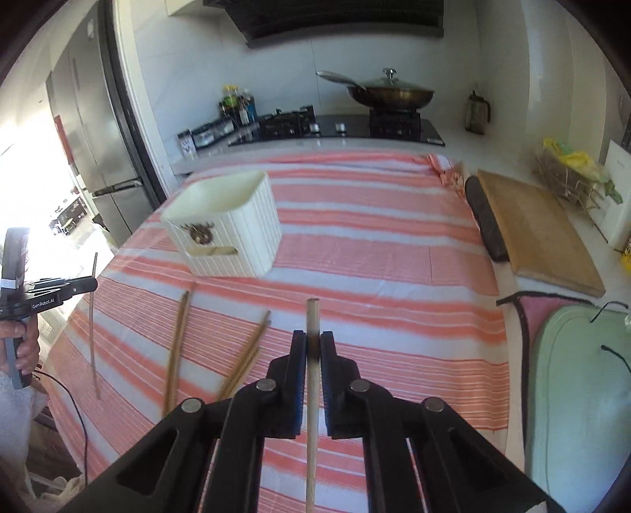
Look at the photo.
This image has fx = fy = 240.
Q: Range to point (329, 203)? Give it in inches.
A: approx. 19.0 inches
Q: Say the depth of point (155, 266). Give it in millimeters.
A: approx. 432 millimeters
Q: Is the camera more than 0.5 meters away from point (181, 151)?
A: yep
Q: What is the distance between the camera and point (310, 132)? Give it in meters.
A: approx. 0.724 meters
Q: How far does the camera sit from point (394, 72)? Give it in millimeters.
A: approx. 593 millimeters
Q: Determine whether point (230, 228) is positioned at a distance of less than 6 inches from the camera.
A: nope
